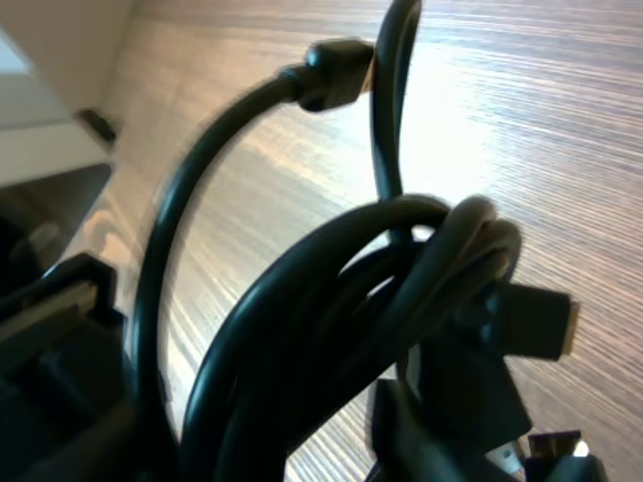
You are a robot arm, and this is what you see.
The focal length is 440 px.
[request] Need the camera-distance difference: the spot at pixel (524, 138) minus the spot at pixel (635, 309). Measure in inches.
[reply] 1.9
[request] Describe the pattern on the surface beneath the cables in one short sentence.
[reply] The surface has a streaky brown wood-grain pattern.
[request] Quick one: the spot at pixel (306, 217) nearer the lens than the spot at pixel (74, 245)? Write 1 for yes and 0 for no.
[reply] 1
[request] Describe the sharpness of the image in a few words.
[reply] Soft and somewhat blurry
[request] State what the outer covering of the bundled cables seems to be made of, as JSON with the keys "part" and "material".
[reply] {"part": "outer cable covering", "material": "flexible plastic or rubber"}
[request] Can you tell how far the spot at pixel (450, 27) is from the camera in inches?
[reply] 13.6
[request] Answer this for the image: the flat rectangular connector at (537, 322) closer to the camera than the thick twisted knot at (307, 322)? Write 1 for yes and 0 for no.
[reply] 0
